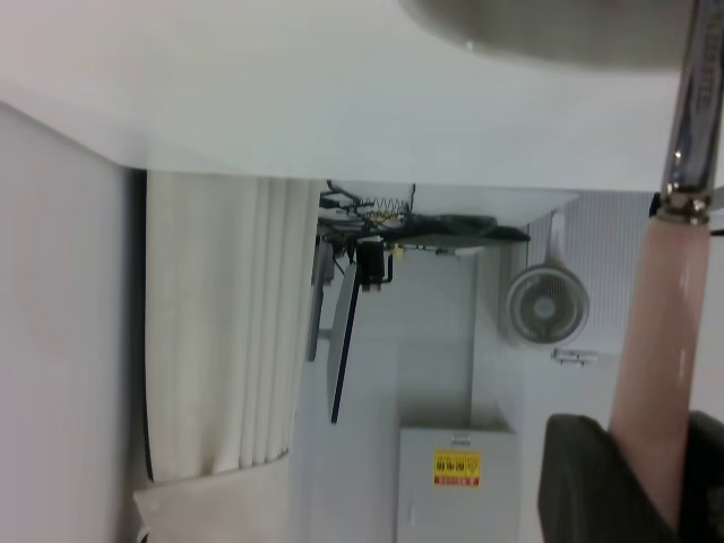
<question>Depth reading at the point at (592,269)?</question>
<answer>It's 78.1 in away.</answer>
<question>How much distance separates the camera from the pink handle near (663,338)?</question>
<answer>That's 4.5 in.</answer>
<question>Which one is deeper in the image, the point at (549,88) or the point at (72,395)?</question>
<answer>The point at (72,395) lies farther out.</answer>
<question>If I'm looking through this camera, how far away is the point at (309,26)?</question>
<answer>12.8 in, roughly.</answer>
